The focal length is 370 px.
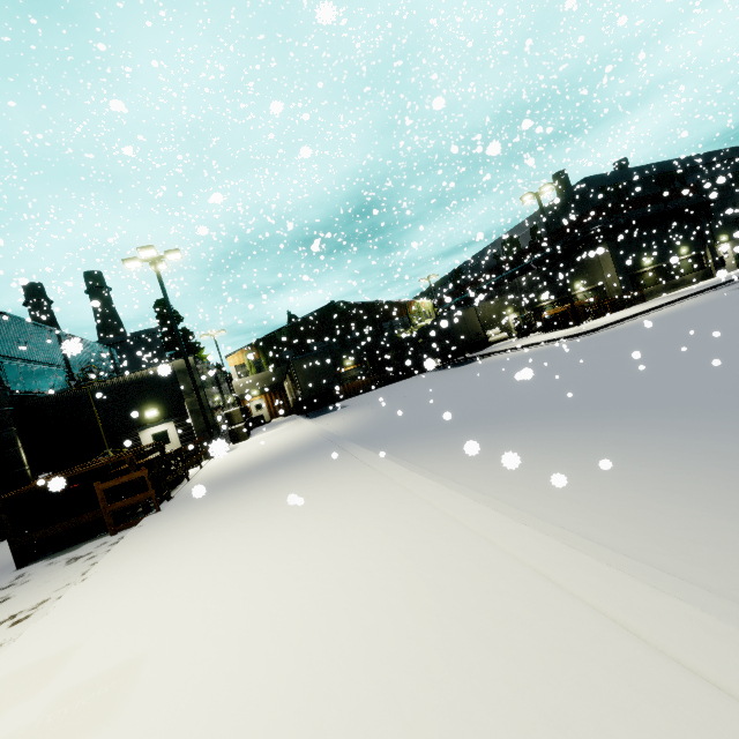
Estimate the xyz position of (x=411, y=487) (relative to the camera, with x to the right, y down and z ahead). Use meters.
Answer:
(0.58, 1.63, 5.08)

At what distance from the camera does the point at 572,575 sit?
2480 mm

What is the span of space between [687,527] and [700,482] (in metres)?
0.84

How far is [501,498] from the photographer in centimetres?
455

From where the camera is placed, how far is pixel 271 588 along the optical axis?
3658 millimetres

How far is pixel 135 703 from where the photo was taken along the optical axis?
2662 mm

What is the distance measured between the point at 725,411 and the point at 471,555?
4.48 meters

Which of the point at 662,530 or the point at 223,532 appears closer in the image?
the point at 662,530

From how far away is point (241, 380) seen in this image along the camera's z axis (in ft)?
124

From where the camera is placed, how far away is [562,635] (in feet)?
6.82

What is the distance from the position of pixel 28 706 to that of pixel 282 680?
2411 mm

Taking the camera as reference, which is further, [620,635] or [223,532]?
[223,532]

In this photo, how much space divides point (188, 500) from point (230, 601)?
662cm

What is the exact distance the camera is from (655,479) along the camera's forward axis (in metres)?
3.86

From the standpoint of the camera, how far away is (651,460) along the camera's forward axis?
4297 millimetres

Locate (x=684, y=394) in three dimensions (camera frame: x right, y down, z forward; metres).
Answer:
(5.27, 0.42, 6.19)

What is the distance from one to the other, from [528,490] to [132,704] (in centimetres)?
423

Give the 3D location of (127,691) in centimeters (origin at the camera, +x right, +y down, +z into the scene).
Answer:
(-184, 245, 281)

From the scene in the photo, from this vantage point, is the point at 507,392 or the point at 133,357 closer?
the point at 507,392

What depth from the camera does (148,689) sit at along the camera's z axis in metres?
2.77

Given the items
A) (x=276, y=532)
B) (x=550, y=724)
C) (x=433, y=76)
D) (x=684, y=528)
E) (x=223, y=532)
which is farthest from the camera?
(x=433, y=76)

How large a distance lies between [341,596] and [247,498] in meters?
5.08

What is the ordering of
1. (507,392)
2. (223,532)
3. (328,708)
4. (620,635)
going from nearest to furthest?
(620,635)
(328,708)
(223,532)
(507,392)
